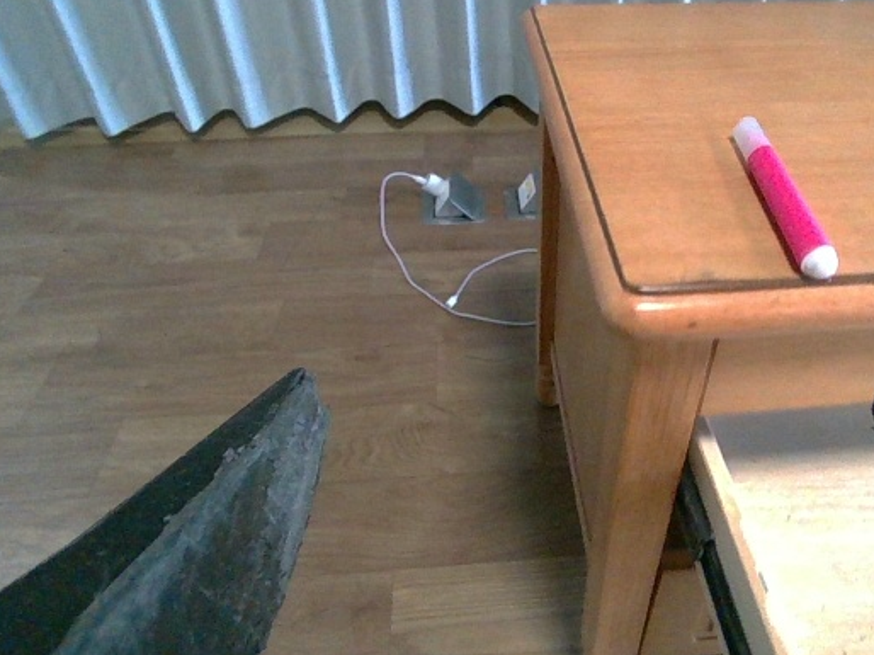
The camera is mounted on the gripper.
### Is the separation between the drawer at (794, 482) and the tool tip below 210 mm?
no

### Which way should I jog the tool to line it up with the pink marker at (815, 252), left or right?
right

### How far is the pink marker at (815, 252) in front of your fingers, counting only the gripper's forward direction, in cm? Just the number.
17.2

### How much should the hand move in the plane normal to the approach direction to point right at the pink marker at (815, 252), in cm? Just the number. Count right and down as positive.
11.4, 7.0

